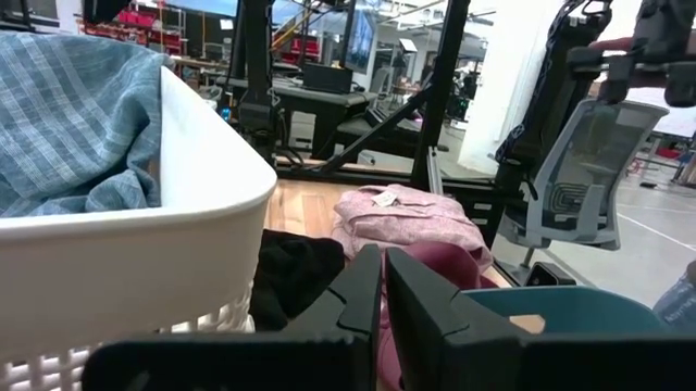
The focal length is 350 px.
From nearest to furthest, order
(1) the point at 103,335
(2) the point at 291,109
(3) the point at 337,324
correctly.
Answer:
(3) the point at 337,324, (1) the point at 103,335, (2) the point at 291,109

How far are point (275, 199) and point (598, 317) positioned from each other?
0.61m

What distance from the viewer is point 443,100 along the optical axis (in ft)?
3.30

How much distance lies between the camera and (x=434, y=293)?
2.90 inches

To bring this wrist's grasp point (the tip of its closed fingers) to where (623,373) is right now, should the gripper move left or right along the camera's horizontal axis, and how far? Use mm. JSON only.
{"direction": "right", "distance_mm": 18}

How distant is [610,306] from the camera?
0.899 feet

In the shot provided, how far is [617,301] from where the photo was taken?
0.896ft

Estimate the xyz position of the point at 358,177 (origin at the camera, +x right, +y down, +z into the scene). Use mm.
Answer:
(21, -65, 1024)

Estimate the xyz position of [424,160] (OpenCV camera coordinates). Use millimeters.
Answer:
(224, -122, 1077)

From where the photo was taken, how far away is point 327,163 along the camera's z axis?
3.282ft

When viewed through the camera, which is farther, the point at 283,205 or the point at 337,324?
the point at 283,205

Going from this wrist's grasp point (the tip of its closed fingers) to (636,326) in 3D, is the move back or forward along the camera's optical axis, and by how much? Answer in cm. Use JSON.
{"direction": "forward", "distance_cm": 15.7}

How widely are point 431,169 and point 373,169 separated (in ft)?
0.59

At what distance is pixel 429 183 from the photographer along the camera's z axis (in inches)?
42.05

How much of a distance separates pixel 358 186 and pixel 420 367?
0.94 m

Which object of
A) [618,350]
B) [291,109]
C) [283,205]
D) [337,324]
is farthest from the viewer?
[291,109]

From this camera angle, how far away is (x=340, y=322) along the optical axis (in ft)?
0.20

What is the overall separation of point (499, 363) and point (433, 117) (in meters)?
1.04

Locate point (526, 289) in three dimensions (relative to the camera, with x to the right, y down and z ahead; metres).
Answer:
(0.132, 0.067, 0.262)

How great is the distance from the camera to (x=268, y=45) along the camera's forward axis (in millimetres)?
652

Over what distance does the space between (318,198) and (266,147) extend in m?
0.17

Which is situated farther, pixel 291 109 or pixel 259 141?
pixel 291 109

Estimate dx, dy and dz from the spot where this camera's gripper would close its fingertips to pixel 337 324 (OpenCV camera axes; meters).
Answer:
(-0.012, 0.002, -0.049)

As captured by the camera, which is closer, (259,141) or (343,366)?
(343,366)

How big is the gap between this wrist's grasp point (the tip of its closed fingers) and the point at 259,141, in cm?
69.7

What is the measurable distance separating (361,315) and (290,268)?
1.045 feet

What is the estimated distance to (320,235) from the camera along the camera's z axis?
62.9cm
